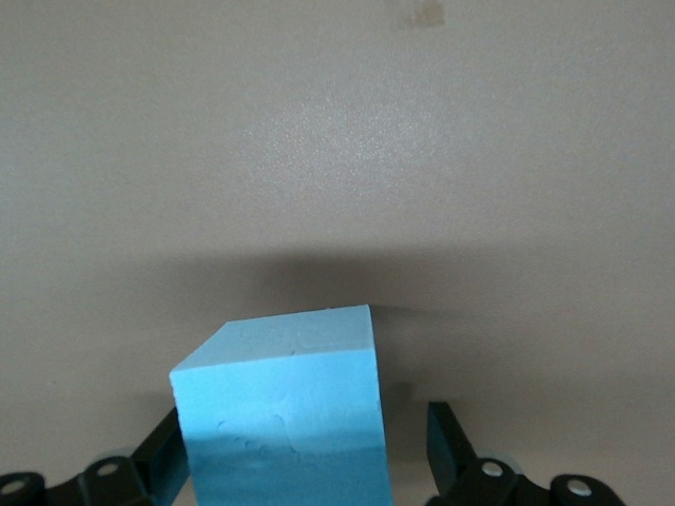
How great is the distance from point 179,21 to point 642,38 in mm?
184

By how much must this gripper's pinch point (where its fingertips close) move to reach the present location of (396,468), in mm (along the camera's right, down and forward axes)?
(35, 32, 18)

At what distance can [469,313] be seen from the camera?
17.4 cm

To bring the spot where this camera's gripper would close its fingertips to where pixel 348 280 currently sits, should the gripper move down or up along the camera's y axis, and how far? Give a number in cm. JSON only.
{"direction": "up", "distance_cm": 5.2}

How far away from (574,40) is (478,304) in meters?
0.112

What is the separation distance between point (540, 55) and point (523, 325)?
0.110 meters

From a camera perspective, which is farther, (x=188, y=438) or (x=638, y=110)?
(x=638, y=110)

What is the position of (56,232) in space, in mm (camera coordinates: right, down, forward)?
(-122, -11, 174)

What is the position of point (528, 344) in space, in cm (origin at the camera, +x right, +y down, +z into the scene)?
(8.1, 3.7, 17.5)

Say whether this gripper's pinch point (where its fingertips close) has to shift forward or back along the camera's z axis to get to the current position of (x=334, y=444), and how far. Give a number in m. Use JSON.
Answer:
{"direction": "back", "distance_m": 0.044}

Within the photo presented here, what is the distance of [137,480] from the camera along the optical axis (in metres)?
0.101

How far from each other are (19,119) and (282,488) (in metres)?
0.178

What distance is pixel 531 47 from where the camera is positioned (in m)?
0.161

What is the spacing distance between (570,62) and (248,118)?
131 millimetres

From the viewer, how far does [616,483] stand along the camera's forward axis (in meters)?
0.181

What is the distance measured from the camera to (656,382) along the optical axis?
0.175 m

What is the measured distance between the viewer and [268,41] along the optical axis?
0.163 meters

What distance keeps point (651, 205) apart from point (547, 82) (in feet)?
0.218

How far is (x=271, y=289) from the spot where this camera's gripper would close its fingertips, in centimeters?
5.3

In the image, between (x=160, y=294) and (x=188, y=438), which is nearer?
(x=188, y=438)

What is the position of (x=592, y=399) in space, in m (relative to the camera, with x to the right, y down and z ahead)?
(0.110, 0.062, 0.177)

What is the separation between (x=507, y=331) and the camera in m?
0.174

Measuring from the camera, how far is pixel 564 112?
0.538 feet

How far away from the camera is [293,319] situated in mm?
164
